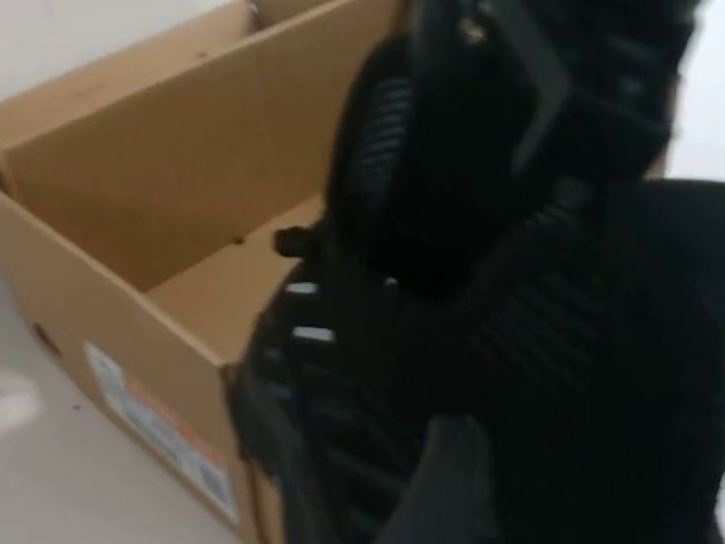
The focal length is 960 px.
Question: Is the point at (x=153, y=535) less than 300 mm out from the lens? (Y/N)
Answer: N

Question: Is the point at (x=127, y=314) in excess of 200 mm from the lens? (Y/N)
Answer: Y

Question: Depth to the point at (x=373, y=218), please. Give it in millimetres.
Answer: Roughly 171 mm.

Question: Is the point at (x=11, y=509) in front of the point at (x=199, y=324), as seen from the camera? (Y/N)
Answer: Y

